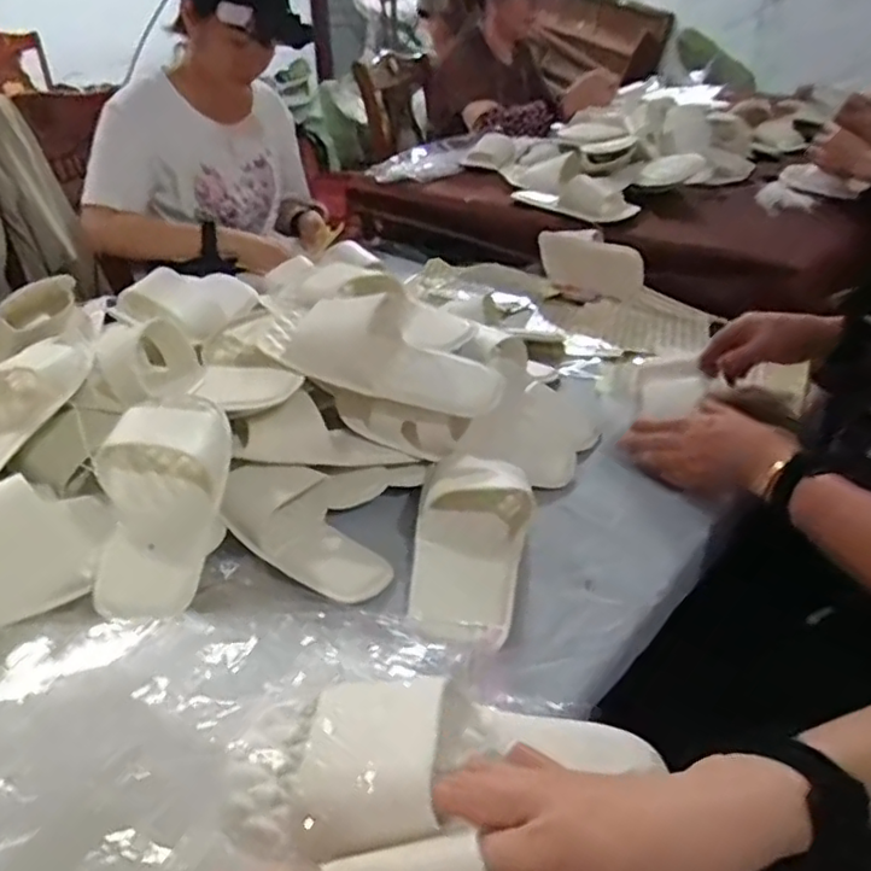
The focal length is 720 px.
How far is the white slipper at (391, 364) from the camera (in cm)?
76.8
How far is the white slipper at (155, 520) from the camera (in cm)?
61.3
